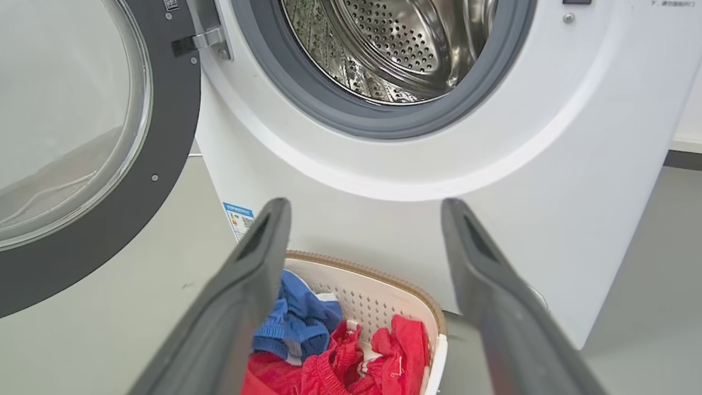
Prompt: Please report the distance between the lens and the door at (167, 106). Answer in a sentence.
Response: The camera sees the door at (167, 106) at a depth of 47.6 centimetres.

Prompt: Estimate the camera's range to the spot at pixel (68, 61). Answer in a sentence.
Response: The distance between the lens and the spot at pixel (68, 61) is 40.1 centimetres.

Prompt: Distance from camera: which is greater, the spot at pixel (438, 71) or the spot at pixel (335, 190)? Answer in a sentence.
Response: Of the pair the spot at pixel (438, 71) and the spot at pixel (335, 190), the one farther out is the spot at pixel (438, 71).

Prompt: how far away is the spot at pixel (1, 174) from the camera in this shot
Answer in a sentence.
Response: The spot at pixel (1, 174) lies at roughly 39.5 centimetres from the camera.

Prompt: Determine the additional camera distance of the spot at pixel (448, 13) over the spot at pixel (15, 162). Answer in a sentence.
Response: Seen from the camera, the spot at pixel (448, 13) lies further off than the spot at pixel (15, 162) by about 30.2 centimetres.

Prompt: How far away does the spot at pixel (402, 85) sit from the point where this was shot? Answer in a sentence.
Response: The spot at pixel (402, 85) has a depth from the camera of 78.4 centimetres.

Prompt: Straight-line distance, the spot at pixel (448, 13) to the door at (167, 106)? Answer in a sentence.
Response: The spot at pixel (448, 13) and the door at (167, 106) are 52.3 centimetres apart.

